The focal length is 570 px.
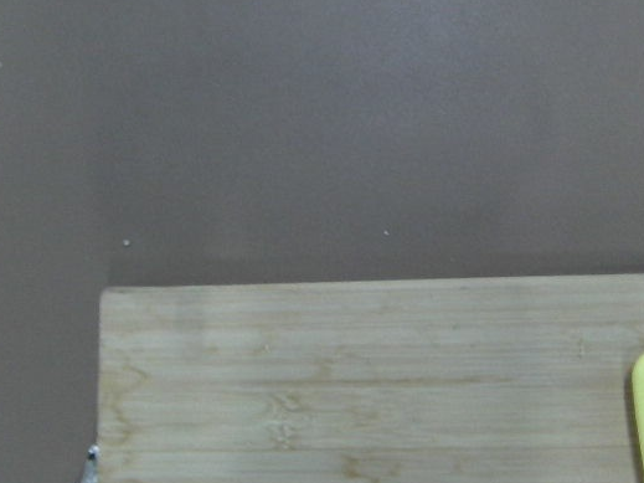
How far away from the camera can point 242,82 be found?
255 millimetres

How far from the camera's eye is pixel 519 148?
0.24 m

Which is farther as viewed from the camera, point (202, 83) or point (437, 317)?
point (202, 83)

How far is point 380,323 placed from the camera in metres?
0.23

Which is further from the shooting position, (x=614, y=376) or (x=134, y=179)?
(x=134, y=179)

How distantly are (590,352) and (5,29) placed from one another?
29.2 cm

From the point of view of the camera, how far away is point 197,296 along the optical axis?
0.782 ft

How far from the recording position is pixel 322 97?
252 mm

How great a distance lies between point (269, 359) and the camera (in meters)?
0.23

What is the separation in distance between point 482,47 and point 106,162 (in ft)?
0.57

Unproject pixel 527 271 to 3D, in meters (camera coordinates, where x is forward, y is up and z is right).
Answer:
(0.241, -0.013, 0.086)

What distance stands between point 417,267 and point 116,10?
17.9 centimetres

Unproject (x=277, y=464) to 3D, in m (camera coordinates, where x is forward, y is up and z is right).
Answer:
(0.230, -0.090, -0.018)

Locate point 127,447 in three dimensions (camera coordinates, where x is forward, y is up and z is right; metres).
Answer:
(0.233, -0.084, -0.079)

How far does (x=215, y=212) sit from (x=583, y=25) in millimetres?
180

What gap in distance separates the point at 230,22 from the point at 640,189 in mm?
192

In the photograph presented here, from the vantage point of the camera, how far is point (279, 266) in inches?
9.72

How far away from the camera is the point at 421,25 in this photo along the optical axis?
0.25 m

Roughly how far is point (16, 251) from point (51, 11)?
0.365ft

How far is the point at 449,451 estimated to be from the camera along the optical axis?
22.8 cm

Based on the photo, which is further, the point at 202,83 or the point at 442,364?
the point at 202,83
